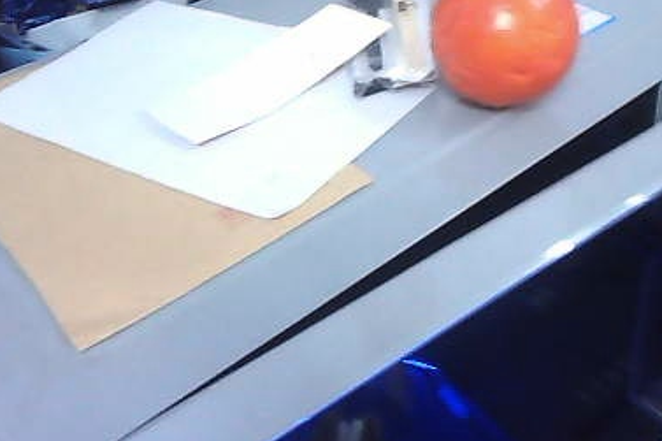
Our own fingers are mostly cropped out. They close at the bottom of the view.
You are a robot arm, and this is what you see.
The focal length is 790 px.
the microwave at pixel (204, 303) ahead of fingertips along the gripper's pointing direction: 175 mm
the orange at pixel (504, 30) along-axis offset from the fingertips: 284 mm
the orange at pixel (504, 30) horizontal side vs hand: right
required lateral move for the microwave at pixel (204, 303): left
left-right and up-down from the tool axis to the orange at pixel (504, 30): 43 mm right, then 70 mm down
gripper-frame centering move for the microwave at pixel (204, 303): 81 mm left, then 141 mm down
